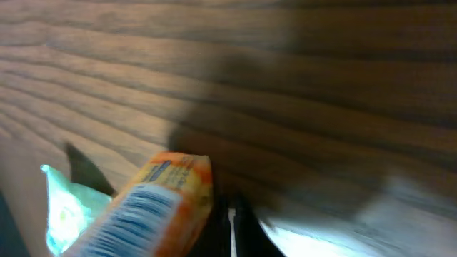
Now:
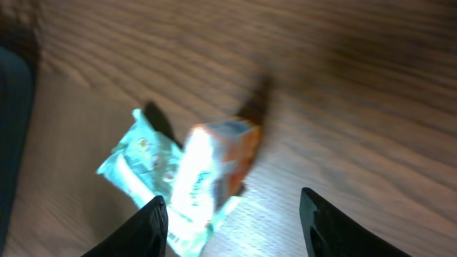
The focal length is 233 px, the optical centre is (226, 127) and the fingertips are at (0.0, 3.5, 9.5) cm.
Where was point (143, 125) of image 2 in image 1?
[57, 186]
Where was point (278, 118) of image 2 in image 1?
[230, 136]
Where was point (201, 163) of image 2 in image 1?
out of view
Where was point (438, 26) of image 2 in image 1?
out of view
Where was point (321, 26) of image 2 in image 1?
out of view
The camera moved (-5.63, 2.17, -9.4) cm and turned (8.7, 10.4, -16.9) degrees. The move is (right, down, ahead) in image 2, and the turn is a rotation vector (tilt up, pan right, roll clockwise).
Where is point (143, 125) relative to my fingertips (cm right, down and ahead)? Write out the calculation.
Same point in image 1: (57, 186)
Lens distortion: small
Without the rotation = (57, 186) rotated by (-8.7, -10.4, 16.9) degrees = (-46, 168)
Shift in x = -46 - 143 = -189 px
Pixels from centre = -46 - 226 = -272 px
Depth = (focal length * move right - pixels from centre * move ahead) / shift = (233 * (-5.63) - (-272) * (-9.4)) / (-189) = (-1311.79 - 2556.8) / (-189) = -3868.59 / (-189) = 20.5 cm
Right of the camera = (x - centre x) * depth / focal length = (143 - 226) * 20.5 / 233 = -7.3 cm
Down from the camera = (y - centre y) * depth / focal length = (125 - 127) * 20.5 / 233 = -0.2 cm
From the fingertips = (right, down, depth) - fingertips = (-7.3, -0.2, 20.5) - (0.0, 3.5, 9.5) = (-7.3, -3.7, 11.0) cm
Between the fingers? no
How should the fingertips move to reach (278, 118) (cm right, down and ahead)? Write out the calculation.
Same point in image 1: (230, 136)
Lens distortion: small
Without the rotation = (230, 136) rotated by (-8.7, -10.4, 16.9) degrees = (179, 166)
Shift in x = 179 - 278 = -99 px
Pixels from centre = 179 - 226 = -47 px
Depth = (focal length * move right - pixels from centre * move ahead) / shift = (233 * (-5.63) - (-47) * (-9.4)) / (-99) = (-1311.79 - 441.8) / (-99) = -1753.59 / (-99) = 17.7 cm
Right of the camera = (x - centre x) * depth / focal length = (278 - 226) * 17.7 / 233 = 4.0 cm
Down from the camera = (y - centre y) * depth / focal length = (118 - 127) * 17.7 / 233 = -0.7 cm
From the fingertips = (right, down, depth) - fingertips = (4.0, -0.7, 17.7) - (0.0, 3.5, 9.5) = (4.0, -4.2, 8.2) cm
Between the fingers? no
